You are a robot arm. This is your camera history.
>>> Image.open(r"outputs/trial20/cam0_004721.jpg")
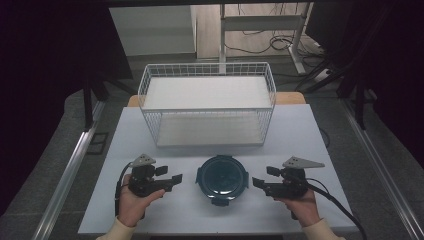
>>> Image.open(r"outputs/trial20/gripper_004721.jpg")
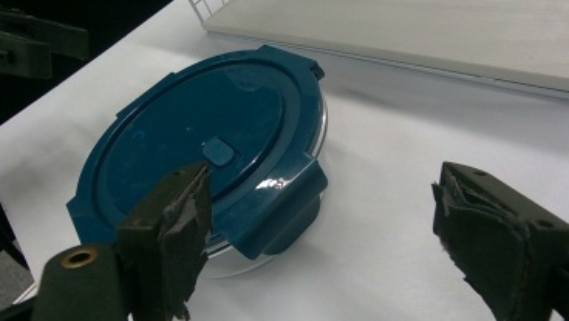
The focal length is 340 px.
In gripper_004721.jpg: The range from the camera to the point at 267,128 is 16.6 cm.
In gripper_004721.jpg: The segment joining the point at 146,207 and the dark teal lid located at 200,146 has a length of 10.5 cm.
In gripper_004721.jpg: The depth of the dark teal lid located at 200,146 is 17.7 cm.
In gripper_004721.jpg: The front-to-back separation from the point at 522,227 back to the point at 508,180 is 11.6 cm.
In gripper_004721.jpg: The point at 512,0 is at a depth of 24.7 cm.
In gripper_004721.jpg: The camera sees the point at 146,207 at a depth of 7.5 cm.
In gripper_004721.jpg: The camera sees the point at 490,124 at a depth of 20.5 cm.
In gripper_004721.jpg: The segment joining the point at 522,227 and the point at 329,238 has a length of 13.7 cm.
